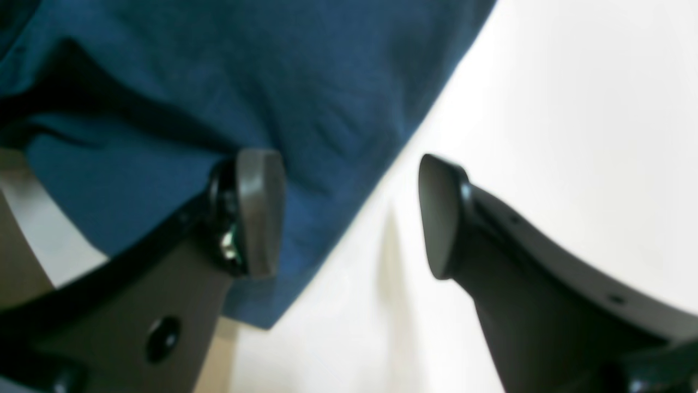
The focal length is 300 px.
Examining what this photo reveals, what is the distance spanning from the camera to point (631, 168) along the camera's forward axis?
146 millimetres

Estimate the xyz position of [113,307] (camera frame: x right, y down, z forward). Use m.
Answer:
(-0.041, 0.019, 0.051)

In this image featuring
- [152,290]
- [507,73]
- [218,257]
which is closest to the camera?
[152,290]

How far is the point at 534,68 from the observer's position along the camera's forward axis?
0.464 feet

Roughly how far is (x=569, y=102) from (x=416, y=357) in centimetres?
14.5

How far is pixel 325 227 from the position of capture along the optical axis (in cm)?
13.5

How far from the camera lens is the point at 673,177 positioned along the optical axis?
0.482 ft

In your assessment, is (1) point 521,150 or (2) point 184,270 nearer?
(2) point 184,270

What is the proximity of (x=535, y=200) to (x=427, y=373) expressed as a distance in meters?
0.101

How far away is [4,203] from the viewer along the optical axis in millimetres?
139

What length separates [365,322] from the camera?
0.480 feet

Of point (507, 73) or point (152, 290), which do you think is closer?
point (152, 290)

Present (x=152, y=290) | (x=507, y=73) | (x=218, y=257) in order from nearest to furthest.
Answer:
(x=152, y=290), (x=218, y=257), (x=507, y=73)

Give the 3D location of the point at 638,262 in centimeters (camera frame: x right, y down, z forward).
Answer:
(14.4, 3.3, 14.8)

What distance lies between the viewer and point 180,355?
0.069m

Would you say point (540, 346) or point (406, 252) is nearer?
point (540, 346)

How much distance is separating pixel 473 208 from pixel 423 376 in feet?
0.365

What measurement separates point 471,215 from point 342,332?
0.099m

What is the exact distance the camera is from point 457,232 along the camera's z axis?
80 mm

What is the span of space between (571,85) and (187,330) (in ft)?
0.602

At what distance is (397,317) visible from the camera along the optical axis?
5.77 inches

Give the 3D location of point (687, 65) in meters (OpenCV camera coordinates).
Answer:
(0.166, -0.064, 0.143)

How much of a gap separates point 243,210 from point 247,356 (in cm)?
10.2
